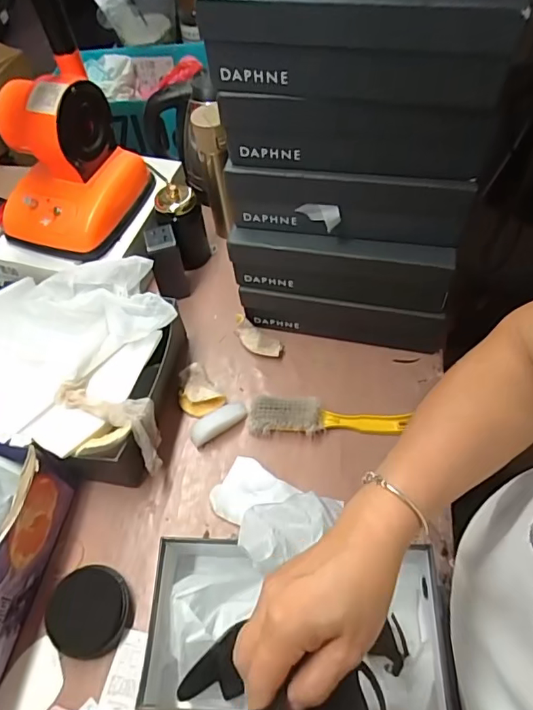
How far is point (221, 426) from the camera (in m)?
0.722
